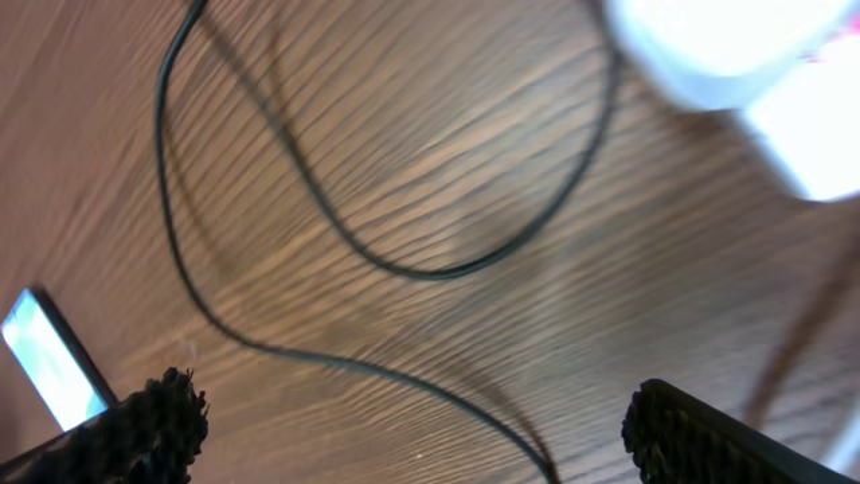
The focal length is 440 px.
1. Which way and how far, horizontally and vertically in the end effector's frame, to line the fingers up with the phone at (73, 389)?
left: 11.3 inches; down: 7.3 inches
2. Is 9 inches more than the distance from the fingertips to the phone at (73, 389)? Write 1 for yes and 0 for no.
0
